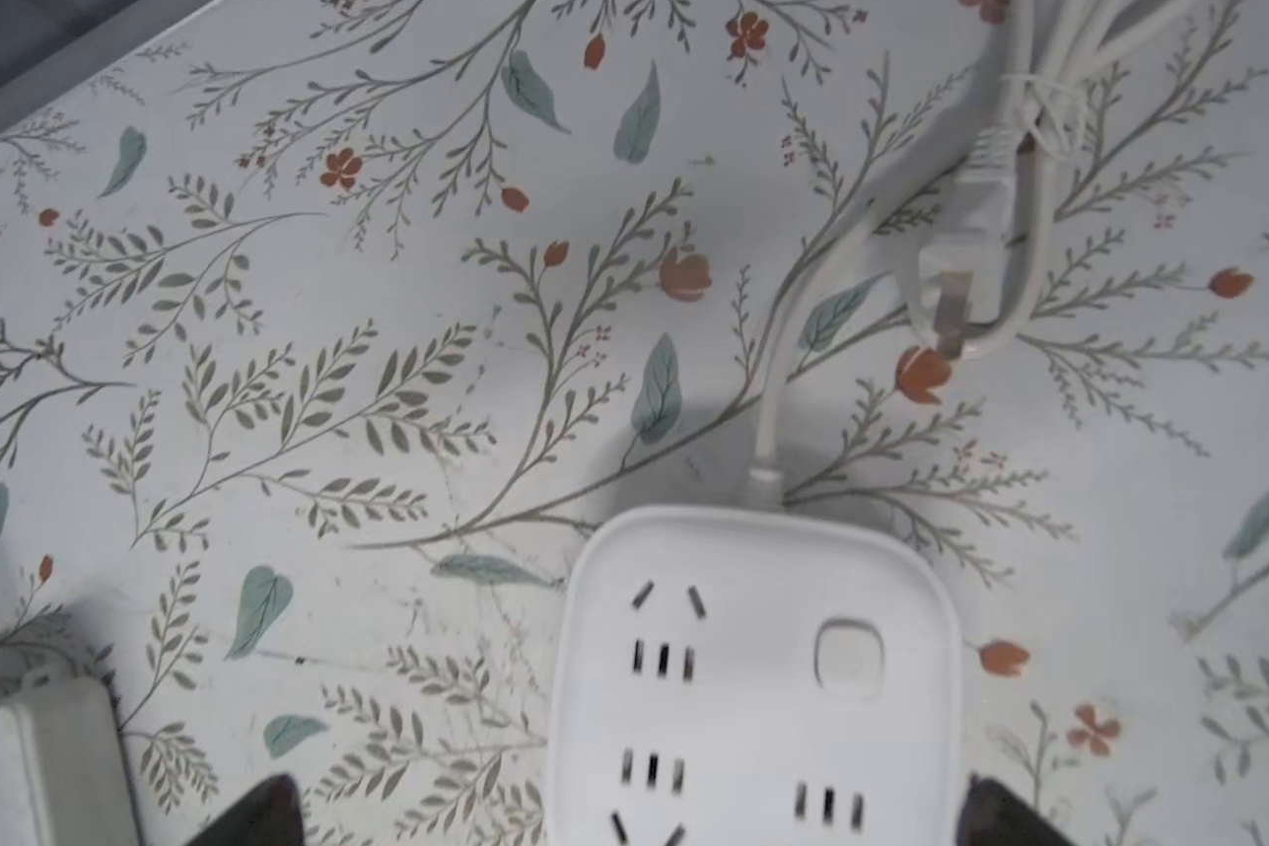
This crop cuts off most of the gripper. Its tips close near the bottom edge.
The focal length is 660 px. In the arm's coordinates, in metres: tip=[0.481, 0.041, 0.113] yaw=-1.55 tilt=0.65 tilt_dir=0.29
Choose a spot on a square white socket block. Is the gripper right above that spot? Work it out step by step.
Square white socket block: pixel (754, 740)
Spot straight below the gripper: (681, 699)
Error right in the image ≈ 0.017 m
Error up in the image ≈ -0.008 m
Image right, in the arm's axes = (cos(yaw), sin(yaw)) = (cos(-1.55), sin(-1.55)) = (0.021, -1.000)
Image up, in the arm's axes = (-sin(yaw), cos(yaw)) = (1.000, 0.021)
Move = error right × image right + error up × image up = 0.017 × (0.021, -1.000) + (-0.008) × (1.000, 0.021) = (-0.008, -0.017) m
Target = tip + move = (0.481, 0.041) + (-0.008, -0.017) = (0.473, 0.024) m
Length of the move = √((-0.008)² + (-0.017)²) = 0.019 m
Lined up (within 0.02 m)? 0.019 < 0.02, so yes
